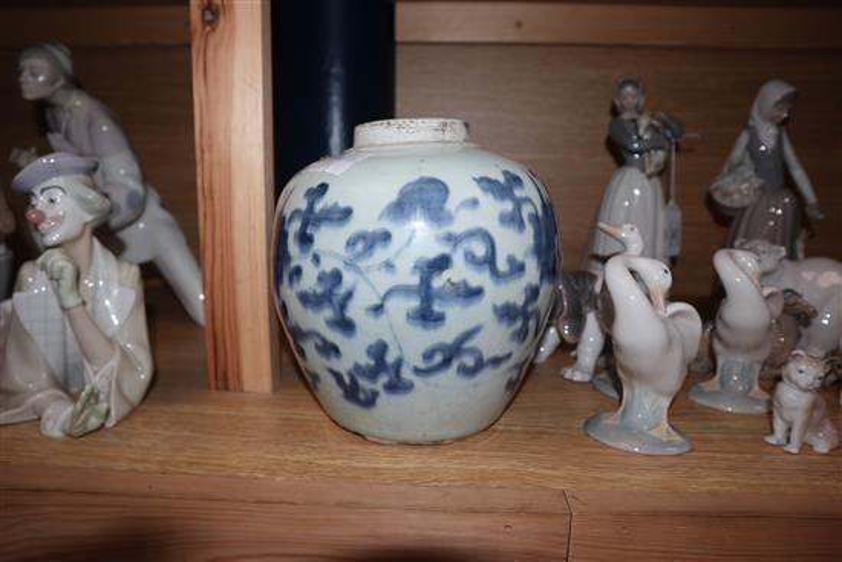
| length (the white bird figurine at (646, 357)) | 126 millimetres |
| the blue and white porcelain jar at (414, 279) span across | 174 millimetres |
| the white swan figurine at (740, 336) long side | 114 millimetres |
